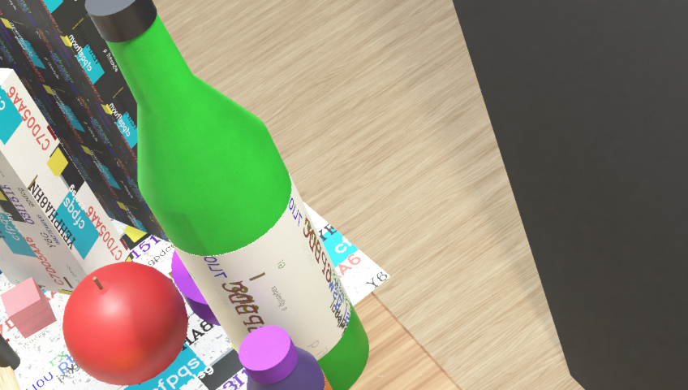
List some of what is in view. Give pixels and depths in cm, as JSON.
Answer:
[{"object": "block", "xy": [27, 308], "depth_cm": 91.3}]

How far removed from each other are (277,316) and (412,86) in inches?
65.37

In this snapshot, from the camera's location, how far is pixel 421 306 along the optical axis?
203.2 centimetres

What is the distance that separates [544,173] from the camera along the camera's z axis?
145.5cm

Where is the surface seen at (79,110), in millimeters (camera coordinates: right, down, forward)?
(-173, -55, 866)

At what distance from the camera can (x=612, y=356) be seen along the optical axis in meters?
1.639

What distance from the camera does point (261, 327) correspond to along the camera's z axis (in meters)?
0.754

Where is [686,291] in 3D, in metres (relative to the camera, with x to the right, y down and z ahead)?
(0.336, 0.094, 1.296)

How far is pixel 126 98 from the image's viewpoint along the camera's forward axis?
0.846m

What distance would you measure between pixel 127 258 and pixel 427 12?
1644 millimetres

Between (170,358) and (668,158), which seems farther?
(668,158)

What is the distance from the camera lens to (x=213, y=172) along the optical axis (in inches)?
26.66

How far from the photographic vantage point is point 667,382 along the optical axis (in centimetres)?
151.2

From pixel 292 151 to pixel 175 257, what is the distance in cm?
146.4

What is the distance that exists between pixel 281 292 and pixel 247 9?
200.8cm

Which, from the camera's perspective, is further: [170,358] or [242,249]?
[170,358]

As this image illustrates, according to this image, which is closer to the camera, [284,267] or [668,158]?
[284,267]

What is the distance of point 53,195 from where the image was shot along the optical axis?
0.868 metres
